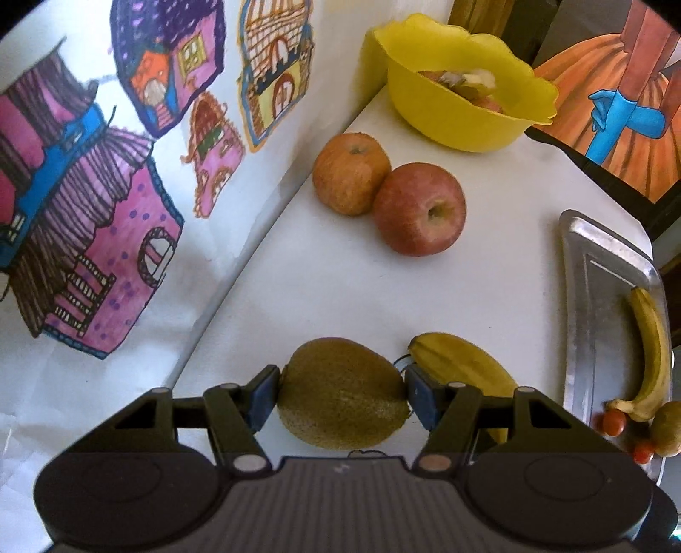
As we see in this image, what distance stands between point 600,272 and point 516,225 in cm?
12.7

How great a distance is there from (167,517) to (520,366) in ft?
0.824

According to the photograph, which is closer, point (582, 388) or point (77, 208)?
point (77, 208)

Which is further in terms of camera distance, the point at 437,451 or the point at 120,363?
the point at 120,363

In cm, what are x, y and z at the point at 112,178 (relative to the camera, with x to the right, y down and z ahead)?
(-7.9, -4.1, 8.2)

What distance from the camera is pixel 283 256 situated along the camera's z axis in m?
0.235

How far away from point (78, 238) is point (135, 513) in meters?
0.088

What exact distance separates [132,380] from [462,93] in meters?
0.337

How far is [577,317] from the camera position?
0.245 metres

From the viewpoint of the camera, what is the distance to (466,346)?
0.626 ft

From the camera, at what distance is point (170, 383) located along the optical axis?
7.03 inches

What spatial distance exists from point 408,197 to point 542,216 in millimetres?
207

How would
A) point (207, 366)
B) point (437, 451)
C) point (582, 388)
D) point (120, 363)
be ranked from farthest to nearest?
point (582, 388) > point (207, 366) > point (120, 363) > point (437, 451)

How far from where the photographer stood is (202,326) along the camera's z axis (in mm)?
198

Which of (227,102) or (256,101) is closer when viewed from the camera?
(227,102)

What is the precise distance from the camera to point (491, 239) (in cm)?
27.2

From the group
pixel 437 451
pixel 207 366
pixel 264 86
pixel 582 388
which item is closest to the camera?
pixel 437 451

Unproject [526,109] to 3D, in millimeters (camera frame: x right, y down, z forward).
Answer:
(225, -227, 287)

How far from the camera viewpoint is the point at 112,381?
114mm

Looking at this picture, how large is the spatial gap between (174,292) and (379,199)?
0.495 feet

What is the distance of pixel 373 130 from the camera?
318 millimetres

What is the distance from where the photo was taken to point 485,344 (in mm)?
225

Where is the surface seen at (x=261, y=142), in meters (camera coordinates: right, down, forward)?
(-0.049, -0.094, 0.173)
